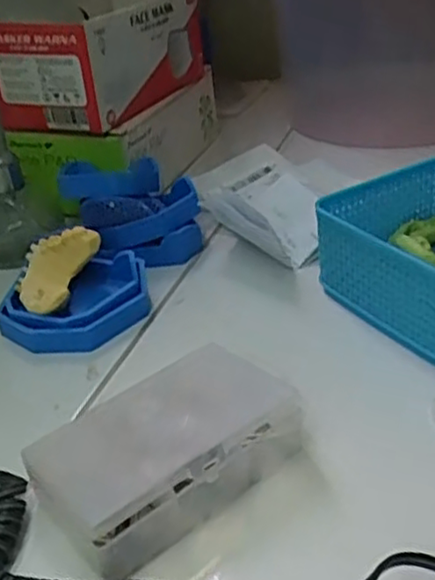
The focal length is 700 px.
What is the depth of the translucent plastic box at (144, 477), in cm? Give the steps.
Opposite edges: (58, 525), (270, 374)
Actual size ≈ 12.6 cm
Size in pixels = √((270 − 58)² + (525 − 374)²) = 260 px
Distance = focal length × actual size / size in pixels = 700 × 12.6 / 260 = 33.9 cm
